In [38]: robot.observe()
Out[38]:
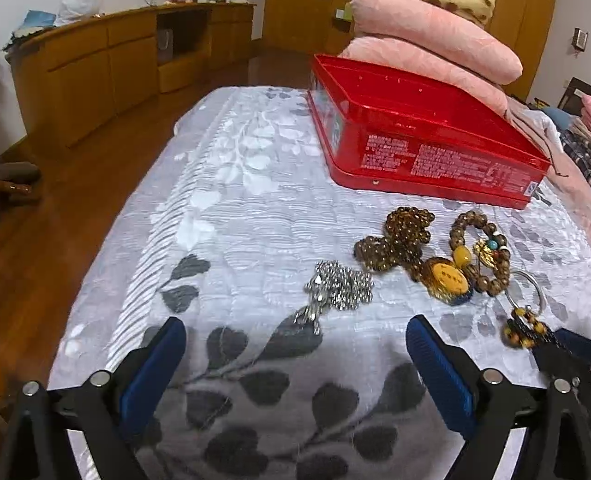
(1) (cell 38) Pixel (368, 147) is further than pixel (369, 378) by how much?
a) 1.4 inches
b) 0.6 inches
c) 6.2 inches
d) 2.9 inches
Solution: d
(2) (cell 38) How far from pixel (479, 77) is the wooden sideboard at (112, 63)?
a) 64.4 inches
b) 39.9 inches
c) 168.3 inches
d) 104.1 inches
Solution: a
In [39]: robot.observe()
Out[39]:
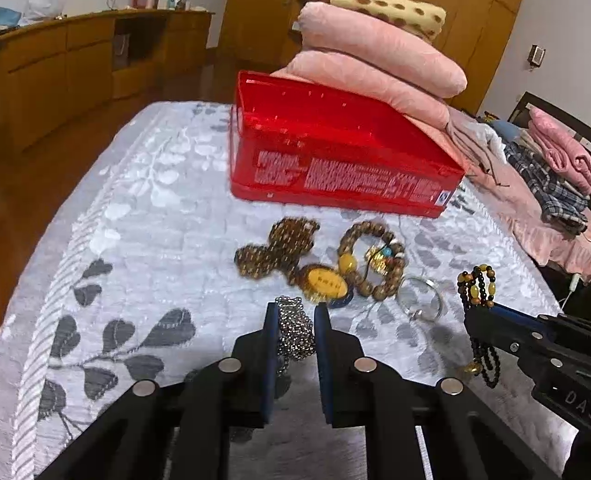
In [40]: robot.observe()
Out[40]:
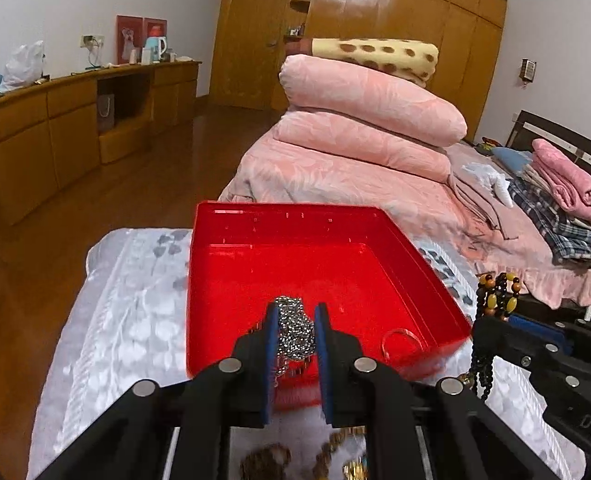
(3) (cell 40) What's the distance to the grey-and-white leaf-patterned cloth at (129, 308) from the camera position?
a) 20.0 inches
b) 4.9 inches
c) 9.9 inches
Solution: c
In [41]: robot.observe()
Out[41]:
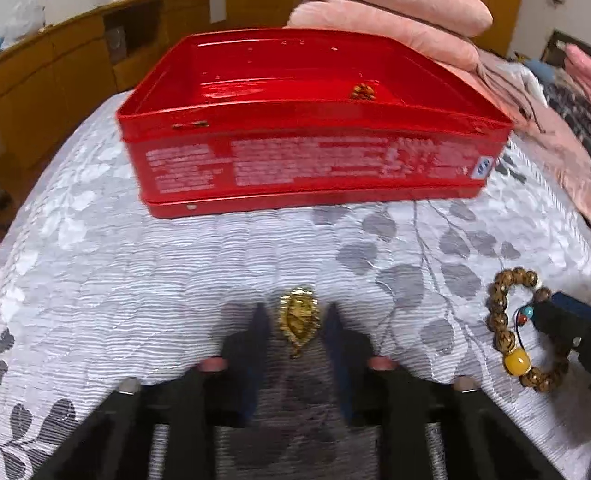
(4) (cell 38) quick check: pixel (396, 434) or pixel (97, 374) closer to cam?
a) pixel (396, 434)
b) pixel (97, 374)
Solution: b
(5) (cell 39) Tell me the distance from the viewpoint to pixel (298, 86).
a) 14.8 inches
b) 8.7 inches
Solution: a
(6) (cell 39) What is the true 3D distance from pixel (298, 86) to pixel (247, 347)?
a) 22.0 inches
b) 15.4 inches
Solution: b
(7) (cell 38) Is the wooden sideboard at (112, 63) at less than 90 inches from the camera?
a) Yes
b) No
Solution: a
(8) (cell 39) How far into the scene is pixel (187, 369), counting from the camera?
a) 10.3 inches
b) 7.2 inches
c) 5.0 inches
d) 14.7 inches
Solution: c
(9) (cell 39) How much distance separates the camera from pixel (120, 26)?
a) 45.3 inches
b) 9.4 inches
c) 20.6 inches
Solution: a
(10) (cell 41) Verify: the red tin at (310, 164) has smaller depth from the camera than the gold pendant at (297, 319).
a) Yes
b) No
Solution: b
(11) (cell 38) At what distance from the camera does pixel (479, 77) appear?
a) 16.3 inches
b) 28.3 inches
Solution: b
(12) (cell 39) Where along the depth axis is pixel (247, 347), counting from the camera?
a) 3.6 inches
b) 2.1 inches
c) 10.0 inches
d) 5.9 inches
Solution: a
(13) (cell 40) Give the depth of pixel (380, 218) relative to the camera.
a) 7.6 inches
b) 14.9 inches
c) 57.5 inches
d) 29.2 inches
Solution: b
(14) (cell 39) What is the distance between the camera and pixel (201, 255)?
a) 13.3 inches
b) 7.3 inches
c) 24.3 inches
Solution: b
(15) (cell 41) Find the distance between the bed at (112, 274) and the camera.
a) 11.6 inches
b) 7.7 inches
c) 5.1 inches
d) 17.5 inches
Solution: c
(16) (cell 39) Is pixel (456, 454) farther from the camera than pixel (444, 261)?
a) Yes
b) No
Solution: b
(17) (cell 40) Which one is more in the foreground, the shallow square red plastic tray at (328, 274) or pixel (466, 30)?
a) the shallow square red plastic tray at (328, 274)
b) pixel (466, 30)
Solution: a
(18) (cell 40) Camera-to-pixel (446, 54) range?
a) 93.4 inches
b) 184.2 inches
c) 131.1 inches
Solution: a
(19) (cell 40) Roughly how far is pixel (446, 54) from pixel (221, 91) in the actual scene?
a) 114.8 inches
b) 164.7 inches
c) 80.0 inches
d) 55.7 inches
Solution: a
